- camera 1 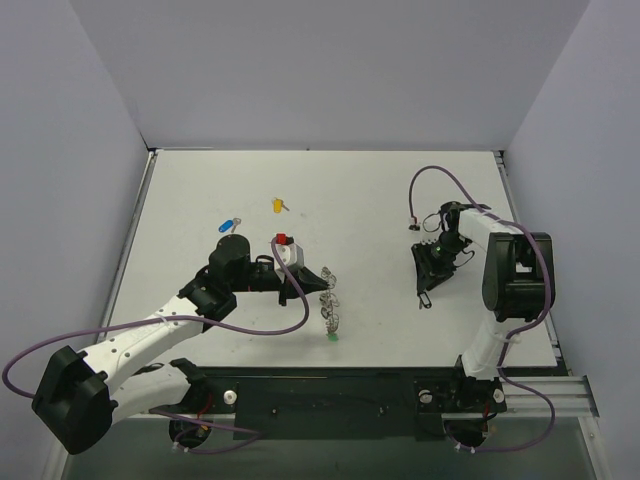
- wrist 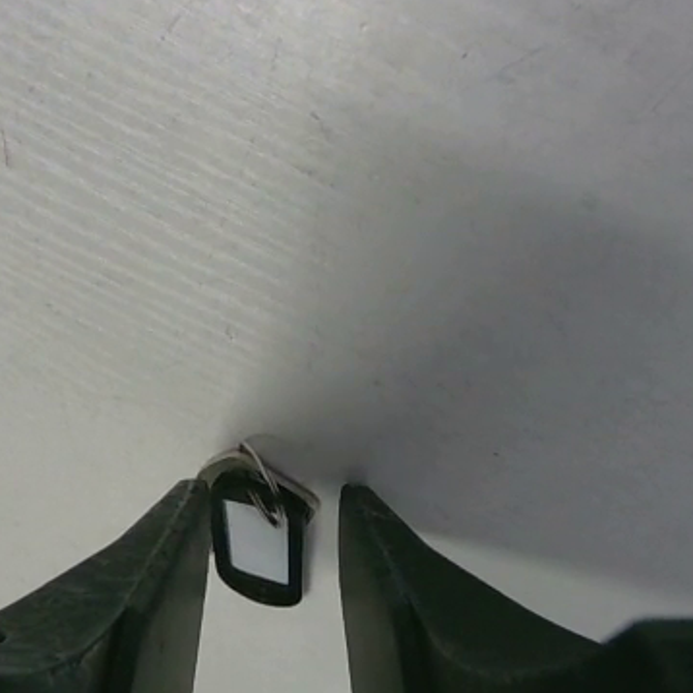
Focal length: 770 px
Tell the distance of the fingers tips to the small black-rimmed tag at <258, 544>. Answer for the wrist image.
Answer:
about 1.0 inches
